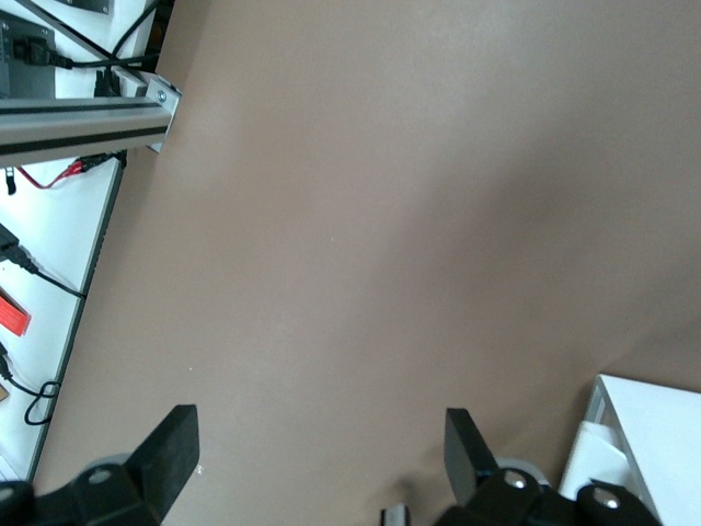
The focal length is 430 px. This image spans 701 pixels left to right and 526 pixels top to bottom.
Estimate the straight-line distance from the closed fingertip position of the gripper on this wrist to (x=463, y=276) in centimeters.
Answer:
33.1

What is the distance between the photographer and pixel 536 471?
53.0 centimetres

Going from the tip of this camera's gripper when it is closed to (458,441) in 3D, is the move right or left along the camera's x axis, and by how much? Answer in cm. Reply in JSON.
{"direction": "right", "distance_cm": 4.3}

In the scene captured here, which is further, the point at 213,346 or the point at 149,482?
the point at 213,346

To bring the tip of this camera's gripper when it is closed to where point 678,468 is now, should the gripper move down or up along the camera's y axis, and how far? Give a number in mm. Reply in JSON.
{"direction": "down", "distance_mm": 103}

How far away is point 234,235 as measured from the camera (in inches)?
20.71

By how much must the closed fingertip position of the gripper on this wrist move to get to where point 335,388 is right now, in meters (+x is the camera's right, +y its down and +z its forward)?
(-0.013, 0.107, 0.407)

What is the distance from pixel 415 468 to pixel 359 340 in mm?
209

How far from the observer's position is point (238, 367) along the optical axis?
607mm

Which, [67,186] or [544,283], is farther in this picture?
[67,186]

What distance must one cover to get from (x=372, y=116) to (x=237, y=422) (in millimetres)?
491

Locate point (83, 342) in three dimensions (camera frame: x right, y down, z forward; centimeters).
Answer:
(-43.7, 12.6, 68.2)

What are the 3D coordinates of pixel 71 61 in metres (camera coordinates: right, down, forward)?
(-0.323, -0.233, 0.482)

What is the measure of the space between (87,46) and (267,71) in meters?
0.220

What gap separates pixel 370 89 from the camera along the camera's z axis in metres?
0.419

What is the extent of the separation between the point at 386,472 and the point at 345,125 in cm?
47.2

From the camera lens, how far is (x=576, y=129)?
0.383 m

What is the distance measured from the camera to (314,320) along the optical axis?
0.540 metres

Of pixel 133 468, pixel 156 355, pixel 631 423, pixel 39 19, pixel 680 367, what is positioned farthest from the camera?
pixel 156 355

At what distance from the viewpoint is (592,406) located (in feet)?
1.524

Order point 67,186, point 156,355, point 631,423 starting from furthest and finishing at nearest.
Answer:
point 156,355 > point 67,186 > point 631,423

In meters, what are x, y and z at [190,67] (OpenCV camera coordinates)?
(-0.180, -0.217, 0.463)

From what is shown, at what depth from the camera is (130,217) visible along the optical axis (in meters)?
0.561

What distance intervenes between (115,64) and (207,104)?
4.76 inches

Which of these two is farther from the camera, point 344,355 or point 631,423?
point 344,355

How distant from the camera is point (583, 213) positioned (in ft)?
1.337

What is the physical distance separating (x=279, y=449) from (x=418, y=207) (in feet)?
1.424
